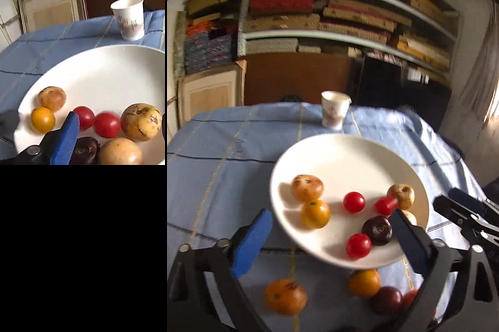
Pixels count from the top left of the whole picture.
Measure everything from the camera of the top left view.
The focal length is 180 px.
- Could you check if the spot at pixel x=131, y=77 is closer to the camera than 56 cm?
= Yes.
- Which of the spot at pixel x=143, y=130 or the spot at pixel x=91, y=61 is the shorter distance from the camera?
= spot at pixel x=143, y=130
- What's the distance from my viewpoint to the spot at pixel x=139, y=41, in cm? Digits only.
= 38.4
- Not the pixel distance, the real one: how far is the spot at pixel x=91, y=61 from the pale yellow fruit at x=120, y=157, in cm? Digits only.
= 20.8
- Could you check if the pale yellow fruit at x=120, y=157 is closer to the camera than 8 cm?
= No.
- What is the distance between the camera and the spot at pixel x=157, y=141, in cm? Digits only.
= 18.3
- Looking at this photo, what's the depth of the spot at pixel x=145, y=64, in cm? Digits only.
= 28.6
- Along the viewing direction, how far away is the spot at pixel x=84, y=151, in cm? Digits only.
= 18.9
